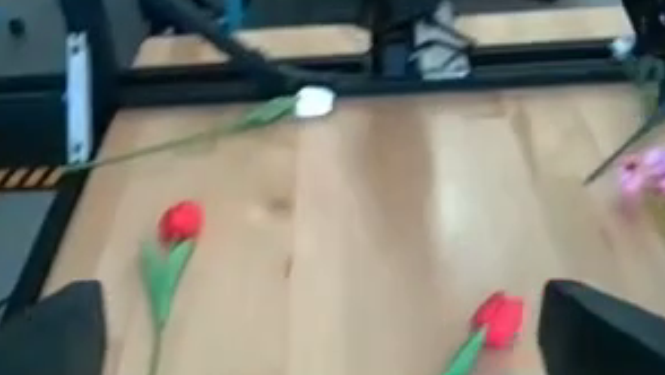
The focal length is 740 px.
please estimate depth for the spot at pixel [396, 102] 90 cm
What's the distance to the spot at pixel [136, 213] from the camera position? 77 cm
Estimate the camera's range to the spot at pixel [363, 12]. 87 cm
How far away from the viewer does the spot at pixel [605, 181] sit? 77 cm
